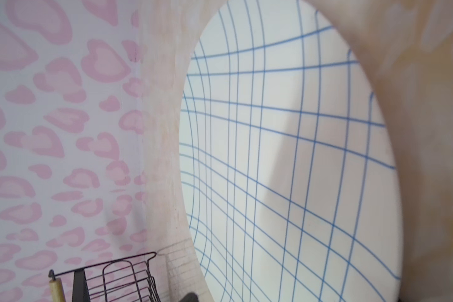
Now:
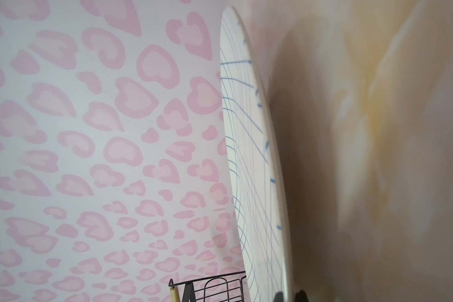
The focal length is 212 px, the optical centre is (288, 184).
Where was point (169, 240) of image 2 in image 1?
[41, 228]
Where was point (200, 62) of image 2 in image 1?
[101, 25]
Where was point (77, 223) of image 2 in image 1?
out of view
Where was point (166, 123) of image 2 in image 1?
[48, 83]
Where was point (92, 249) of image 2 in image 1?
out of view
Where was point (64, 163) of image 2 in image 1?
out of view
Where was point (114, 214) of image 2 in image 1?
out of view
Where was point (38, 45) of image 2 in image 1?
out of view
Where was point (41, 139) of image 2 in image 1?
out of view
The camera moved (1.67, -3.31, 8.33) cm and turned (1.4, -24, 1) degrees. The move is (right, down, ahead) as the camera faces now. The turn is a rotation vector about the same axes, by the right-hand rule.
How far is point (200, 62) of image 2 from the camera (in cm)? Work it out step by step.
In image 1: (101, 25)
Lens distortion: small, but non-square pixels can throw off triangulation
Depth by eye ≈ 42.1 cm
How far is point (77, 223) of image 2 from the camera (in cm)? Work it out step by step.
In image 1: out of view, so can't triangulate
Depth by eye ≈ 53.3 cm
